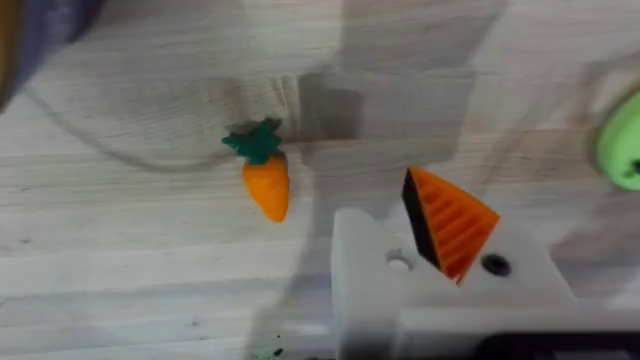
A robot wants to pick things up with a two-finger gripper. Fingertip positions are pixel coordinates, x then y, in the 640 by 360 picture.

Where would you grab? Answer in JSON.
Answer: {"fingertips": [[236, 185], [302, 152]]}

